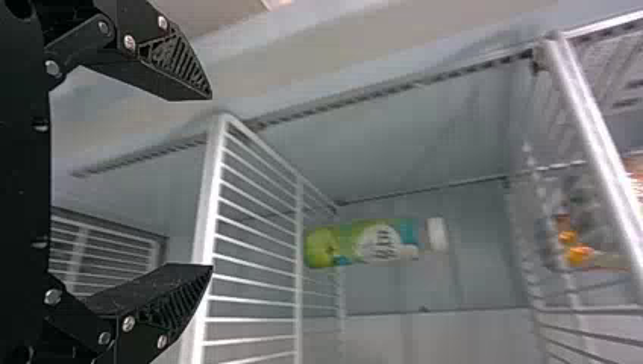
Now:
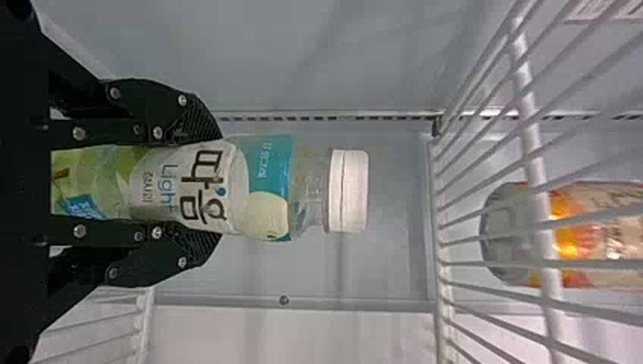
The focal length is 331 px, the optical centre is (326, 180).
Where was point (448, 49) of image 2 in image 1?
[495, 146]
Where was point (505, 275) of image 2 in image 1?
[551, 267]
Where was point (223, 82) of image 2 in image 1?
[369, 181]
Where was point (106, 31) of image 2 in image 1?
[320, 172]
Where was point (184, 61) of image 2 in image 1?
[351, 176]
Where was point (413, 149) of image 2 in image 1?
[493, 198]
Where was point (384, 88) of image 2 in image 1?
[464, 168]
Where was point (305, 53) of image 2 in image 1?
[415, 162]
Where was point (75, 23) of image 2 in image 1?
[308, 172]
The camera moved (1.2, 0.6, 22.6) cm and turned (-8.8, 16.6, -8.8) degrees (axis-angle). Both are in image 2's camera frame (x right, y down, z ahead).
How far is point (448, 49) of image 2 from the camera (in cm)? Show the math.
Match in image 1: (495, 146)
Lens distortion: small
Without the rotation = (495, 146) rotated by (8.8, -16.6, 8.8) degrees = (396, 117)
Shift in y = 117 - 49 = 68 px
Pixels from centre = 117 - 180 = -63 px
Depth = (focal length · move down - pixels from centre · move ahead) / shift = (331 · 0.6 - (-63) · 22.6) / 68 = (198.6 - (-1423.8)) / 68 = 1622.4 / 68 = 23.9 cm
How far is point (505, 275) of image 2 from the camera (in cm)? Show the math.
Match in image 1: (551, 267)
Lens distortion: small
Without the rotation = (551, 267) rotated by (8.8, -16.6, 8.8) degrees = (418, 228)
Shift in x = 418 - 505 = -87 px
Pixels from centre = 418 - 326 = 92 px
Depth = (focal length · move right - pixels from centre · move ahead) / shift = (331 · 1.2 - 92 · 22.6) / (-87) = (397.2 - 2079.2) / (-87) = -1682 / (-87) = 19.3 cm
